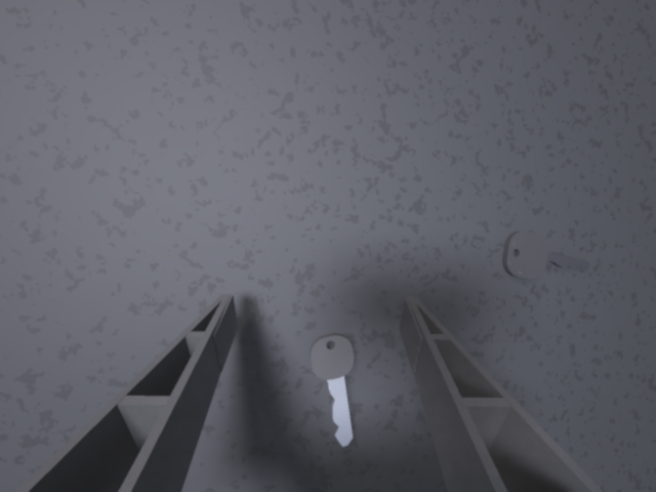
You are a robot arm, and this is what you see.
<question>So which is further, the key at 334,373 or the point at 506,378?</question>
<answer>The more distant is the point at 506,378.</answer>
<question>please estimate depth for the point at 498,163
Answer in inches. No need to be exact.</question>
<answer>Around 6 in.</answer>
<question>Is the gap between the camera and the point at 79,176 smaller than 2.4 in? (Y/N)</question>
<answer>N.</answer>
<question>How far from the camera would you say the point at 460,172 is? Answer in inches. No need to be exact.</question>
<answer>Around 6 in.</answer>
